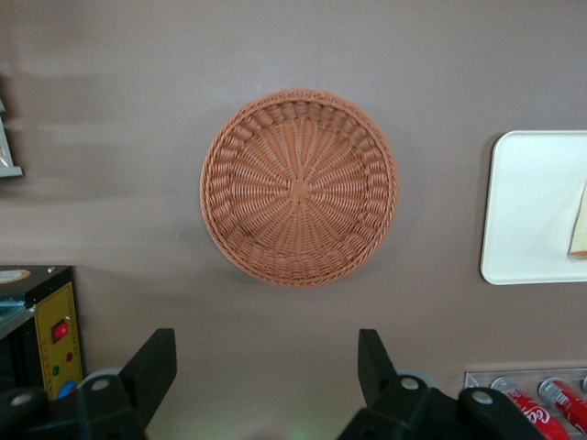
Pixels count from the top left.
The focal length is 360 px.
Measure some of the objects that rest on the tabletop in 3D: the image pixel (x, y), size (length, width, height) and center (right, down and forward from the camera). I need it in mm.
- round wicker basket: [300, 187]; [287, 283, 55]; [11, -45, 555] mm

